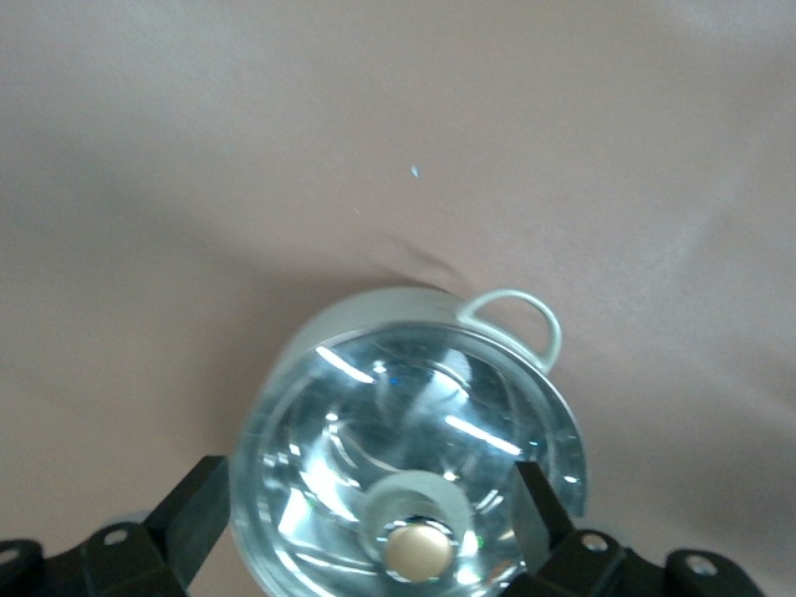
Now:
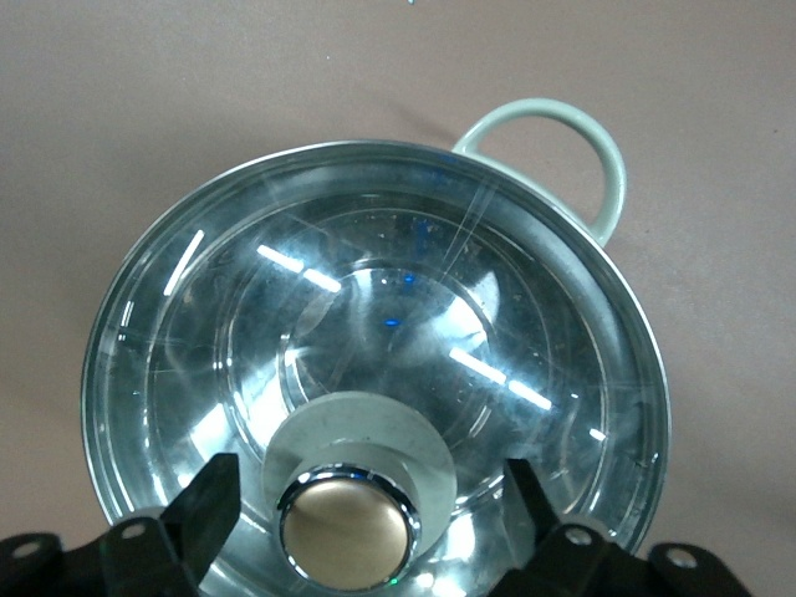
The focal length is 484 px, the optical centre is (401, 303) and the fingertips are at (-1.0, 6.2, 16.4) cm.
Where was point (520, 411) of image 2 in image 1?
[497, 456]
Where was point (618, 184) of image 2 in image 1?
[556, 334]
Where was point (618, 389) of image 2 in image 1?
[557, 439]
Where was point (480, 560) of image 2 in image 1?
[482, 553]
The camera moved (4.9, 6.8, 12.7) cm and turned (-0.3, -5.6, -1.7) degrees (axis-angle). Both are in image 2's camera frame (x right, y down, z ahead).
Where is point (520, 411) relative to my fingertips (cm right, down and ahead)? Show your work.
Match in image 1: (497, 456)
Lens distortion: small
Corrected for the turn = (497, 456) rotated by (0.3, 5.6, 1.7) degrees = (542, 460)
Disparity in y = 460 - 411 = 49 px
Pixels from centre = 460 - 303 = 157 px
Depth = (focal length * move down - pixels from centre * move ahead) / disparity = (484 * 6.8 - 157 * 12.7) / 49 = (3291.2 - 1993.9) / 49 = 1297.3 / 49 = 26.5 cm
Right of the camera = (x - centre x) * depth / focal length = (520 - 401) * 26.5 / 484 = 6.5 cm
Down from the camera = (y - centre y) * depth / focal length = (411 - 303) * 26.5 / 484 = 5.9 cm
Offset = (right, down, depth) - fingertips = (6.5, 5.9, 26.5) - (-1.0, 6.2, 16.4) = (7.5, -0.3, 10.1) cm
Would the fingertips close on that exact spot? no
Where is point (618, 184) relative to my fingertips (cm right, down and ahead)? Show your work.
Match in image 1: (556, 334)
Lens distortion: small
Corrected for the turn = (556, 334) rotated by (0.3, 5.6, 1.7) degrees = (609, 338)
Disparity in y = 338 - 184 = 154 px
Pixels from centre = 338 - 303 = 35 px
Depth = (focal length * move down - pixels from centre * move ahead) / disparity = (484 * 6.8 - 35 * 12.7) / 154 = (3291.2 - 444.5) / 154 = 2846.7 / 154 = 18.5 cm
Right of the camera = (x - centre x) * depth / focal length = (618 - 401) * 18.5 / 484 = 8.3 cm
Down from the camera = (y - centre y) * depth / focal length = (184 - 303) * 18.5 / 484 = -4.5 cm
Offset = (right, down, depth) - fingertips = (8.3, -4.5, 18.5) - (-1.0, 6.2, 16.4) = (9.3, -10.7, 2.1) cm
Would the fingertips close on that exact spot? no
